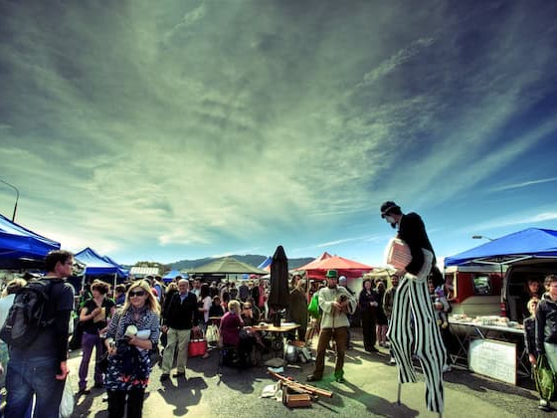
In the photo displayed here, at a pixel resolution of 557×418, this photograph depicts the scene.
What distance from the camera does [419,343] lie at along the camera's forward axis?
2.72 metres

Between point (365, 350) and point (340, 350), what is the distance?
324 cm

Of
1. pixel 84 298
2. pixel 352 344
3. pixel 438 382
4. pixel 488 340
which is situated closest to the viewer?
pixel 438 382

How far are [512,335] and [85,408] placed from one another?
904 centimetres

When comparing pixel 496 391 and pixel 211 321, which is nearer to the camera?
pixel 496 391

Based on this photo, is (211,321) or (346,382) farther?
(211,321)

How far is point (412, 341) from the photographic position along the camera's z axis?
2.78m

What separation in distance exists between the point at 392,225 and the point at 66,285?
3513 mm

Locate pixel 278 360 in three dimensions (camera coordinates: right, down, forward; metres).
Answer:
(-0.01, 3.81, 6.91)

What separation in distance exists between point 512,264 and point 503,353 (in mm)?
3839

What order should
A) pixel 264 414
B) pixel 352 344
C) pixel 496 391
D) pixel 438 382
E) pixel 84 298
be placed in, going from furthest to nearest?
pixel 84 298 → pixel 352 344 → pixel 496 391 → pixel 264 414 → pixel 438 382

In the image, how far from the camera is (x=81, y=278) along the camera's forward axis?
15578 millimetres

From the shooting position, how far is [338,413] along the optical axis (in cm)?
420

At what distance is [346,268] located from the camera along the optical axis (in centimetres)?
1341

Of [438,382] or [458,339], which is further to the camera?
[458,339]

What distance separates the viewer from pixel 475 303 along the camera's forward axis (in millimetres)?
9928

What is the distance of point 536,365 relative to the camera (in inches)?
183

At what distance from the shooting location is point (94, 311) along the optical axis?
16.9 ft

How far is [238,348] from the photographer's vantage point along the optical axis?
21.8 feet

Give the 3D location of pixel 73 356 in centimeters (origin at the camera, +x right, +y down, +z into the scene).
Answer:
(-561, 404, 756)

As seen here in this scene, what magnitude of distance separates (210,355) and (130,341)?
221 inches

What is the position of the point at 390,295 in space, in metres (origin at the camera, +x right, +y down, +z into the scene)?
(3.26, 2.51, 8.01)

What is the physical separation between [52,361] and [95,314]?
268 centimetres
